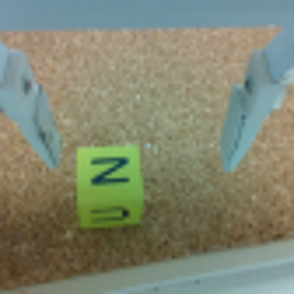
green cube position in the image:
(x=110, y=187)
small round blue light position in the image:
No small round blue light visible
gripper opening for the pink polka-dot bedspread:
Pink polka-dot bedspread not visible
